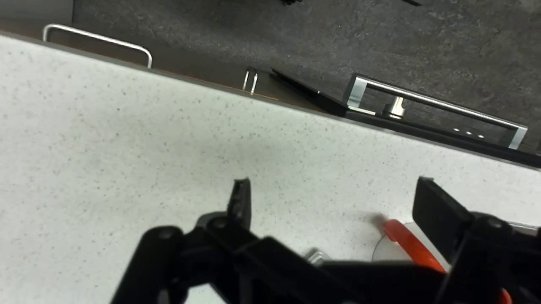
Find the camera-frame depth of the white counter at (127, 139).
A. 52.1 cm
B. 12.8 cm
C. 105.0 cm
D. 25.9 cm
D
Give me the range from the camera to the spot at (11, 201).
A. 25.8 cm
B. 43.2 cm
A
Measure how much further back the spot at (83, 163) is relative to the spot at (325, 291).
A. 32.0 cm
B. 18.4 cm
B
